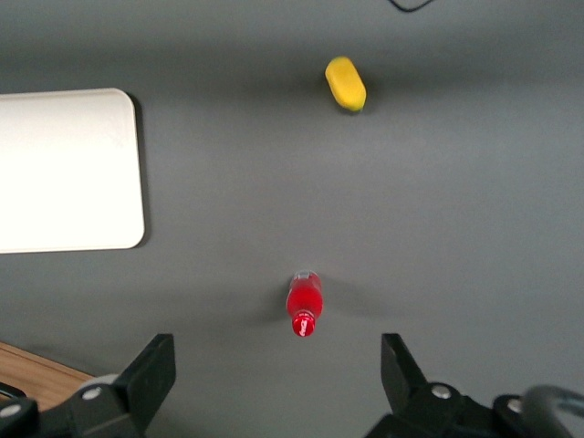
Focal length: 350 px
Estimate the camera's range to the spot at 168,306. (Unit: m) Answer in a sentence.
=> Measured from the camera, the spot at 168,306 is 0.614 m away.
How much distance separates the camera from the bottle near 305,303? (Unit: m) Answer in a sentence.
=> The bottle near 305,303 appears at a camera distance of 0.484 m.
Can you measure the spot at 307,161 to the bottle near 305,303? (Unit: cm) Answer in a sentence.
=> The actual distance between the spot at 307,161 and the bottle near 305,303 is close to 23.7 cm.
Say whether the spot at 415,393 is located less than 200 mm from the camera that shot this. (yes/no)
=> yes
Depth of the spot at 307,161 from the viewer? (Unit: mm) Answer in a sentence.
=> From the lens, the spot at 307,161 is about 588 mm away.
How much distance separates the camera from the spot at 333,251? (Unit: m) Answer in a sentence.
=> The distance between the lens and the spot at 333,251 is 0.600 m.
